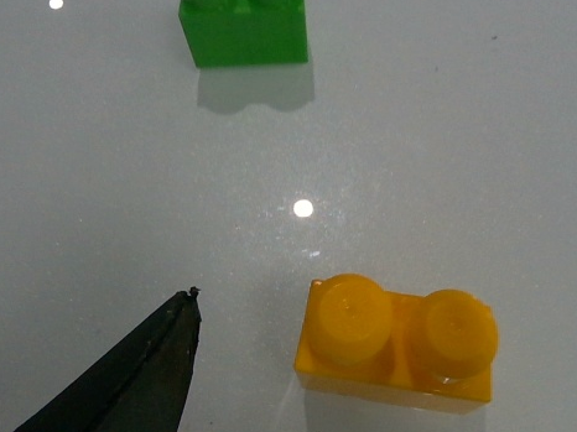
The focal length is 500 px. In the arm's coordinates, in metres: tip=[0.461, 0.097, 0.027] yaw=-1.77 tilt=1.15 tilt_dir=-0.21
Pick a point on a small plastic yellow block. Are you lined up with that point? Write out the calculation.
Small plastic yellow block: pixel (395, 343)
Where the gripper would land if it went straight down: (364, 358)
Error right in the image ≈ 0.011 m
Error up in the image ≈ 0.007 m
Image right, in the arm's axes = (cos(yaw), sin(yaw)) = (cos(-1.77), sin(-1.77)) = (-0.198, -0.980)
Image up, in the arm's axes = (-sin(yaw), cos(yaw)) = (0.980, -0.198)
Move = error right × image right + error up × image up = 0.011 × (-0.198, -0.980) + 0.007 × (0.980, -0.198) = (0.005, -0.012) m
New position = tip + move = (0.461, 0.097) + (0.005, -0.012) = (0.466, 0.085) m
Length of the move = √(0.005² + (-0.012)²) = 0.013 m
Lined up (within 0.02 m)? 0.013 < 0.02, so yes
